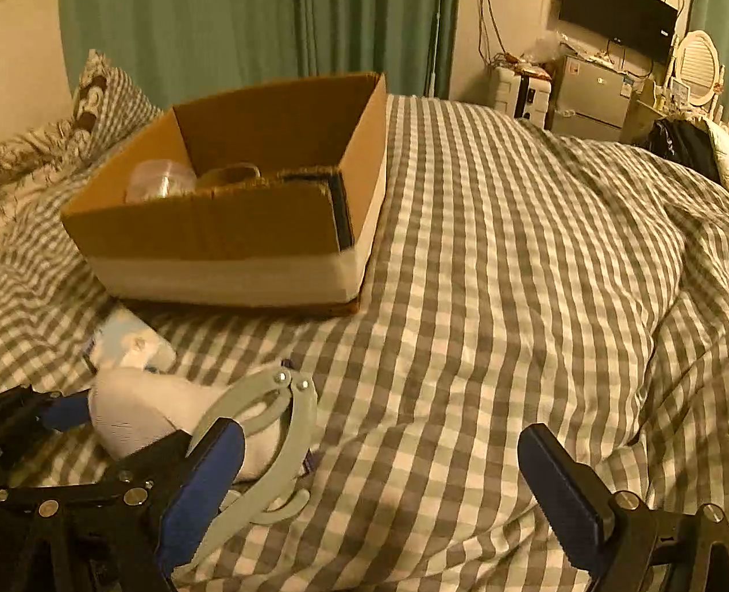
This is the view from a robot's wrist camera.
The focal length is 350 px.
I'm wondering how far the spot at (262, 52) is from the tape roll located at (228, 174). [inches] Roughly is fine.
I get 63 inches.
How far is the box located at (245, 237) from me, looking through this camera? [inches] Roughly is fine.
Roughly 7 inches.
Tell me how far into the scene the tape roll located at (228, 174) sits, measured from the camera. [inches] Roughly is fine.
Maybe 13 inches.
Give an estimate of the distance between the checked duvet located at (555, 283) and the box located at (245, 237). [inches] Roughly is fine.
Somewhere around 9 inches.
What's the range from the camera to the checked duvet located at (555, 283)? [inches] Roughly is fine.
Approximately 10 inches.
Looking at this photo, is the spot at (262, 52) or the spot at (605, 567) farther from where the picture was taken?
Looks like the spot at (262, 52).
